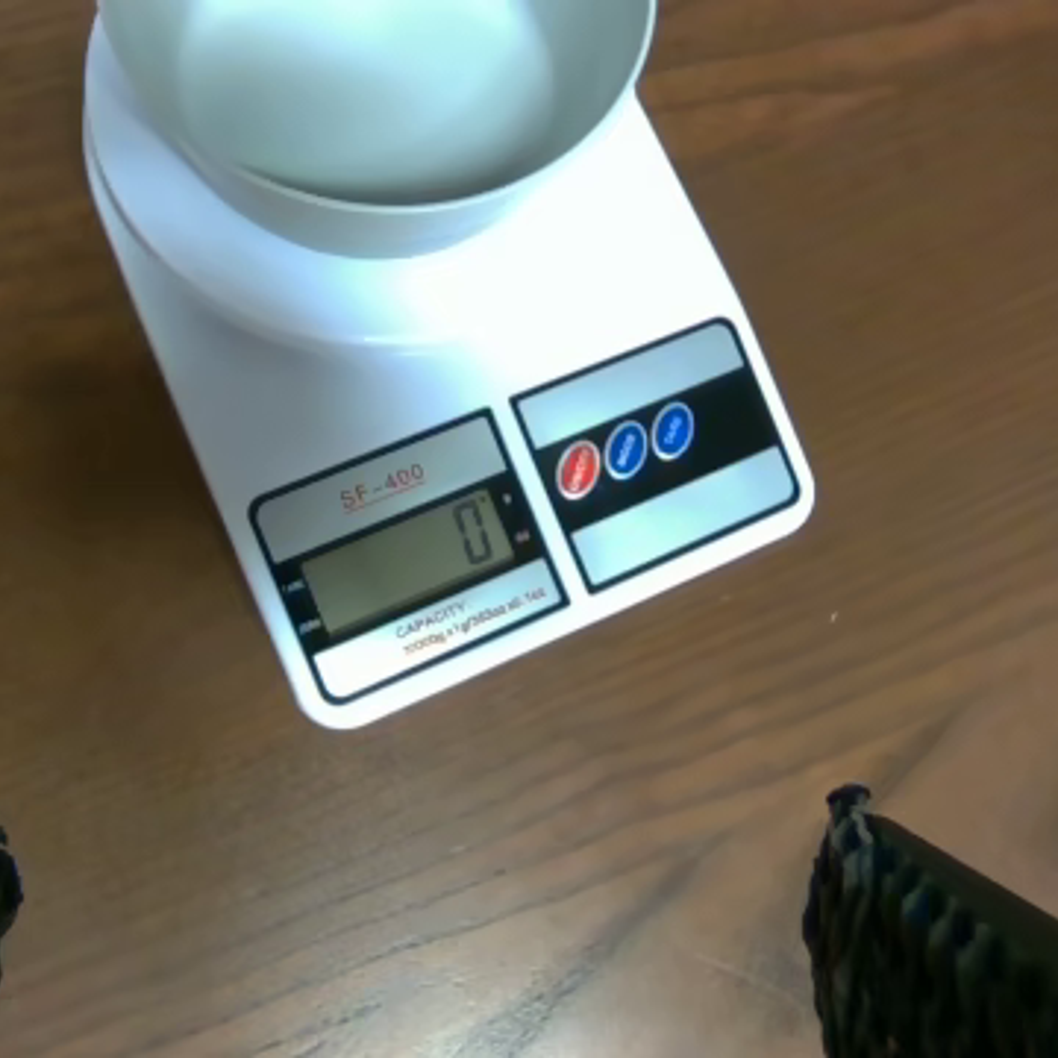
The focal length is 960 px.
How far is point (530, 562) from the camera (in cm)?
24.6
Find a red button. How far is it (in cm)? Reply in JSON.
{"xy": [577, 471], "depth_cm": 25.1}
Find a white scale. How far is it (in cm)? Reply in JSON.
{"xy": [486, 421], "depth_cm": 24.7}
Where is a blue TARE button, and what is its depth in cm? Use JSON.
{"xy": [677, 415], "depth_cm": 25.6}
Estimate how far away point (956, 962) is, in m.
0.075
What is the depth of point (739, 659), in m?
0.264
